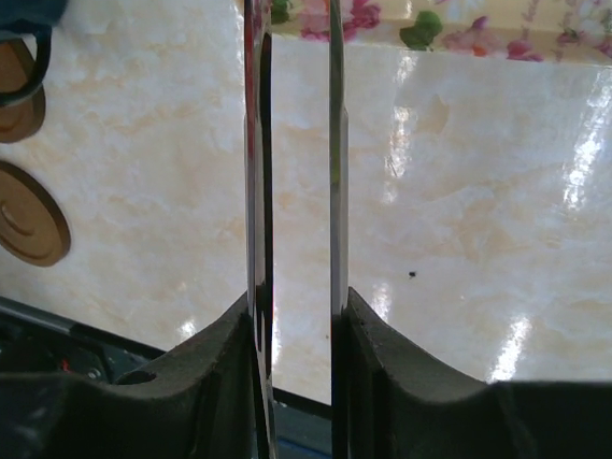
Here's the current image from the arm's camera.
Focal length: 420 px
**Question:** Which would the camera see as farther away: the surface at <27, 272> or the box near <453, 8>?
**Answer:** Seen from the camera, of the surface at <27, 272> and the box near <453, 8> the further one is the surface at <27, 272>.

**Question:** Judging by depth only, is the surface at <371, 148> nearer to the viewer than the surface at <184, 368>?
**Answer:** no

**Question:** Camera distance of the surface at <457, 220>? Round it.
**Answer:** The depth of the surface at <457, 220> is 0.25m.

**Question:** distance camera the surface at <592, 261>
Round it.
**Answer:** The range from the camera to the surface at <592, 261> is 0.23m.

**Question:** what is distance of the surface at <554, 277> to the camera
Round it.
**Answer:** The photo places the surface at <554, 277> at a depth of 0.25m.

**Question:** How far does the camera sit from the surface at <418, 85>? Round it.
**Answer:** Along the camera's viewing axis, the surface at <418, 85> is 0.22m out.

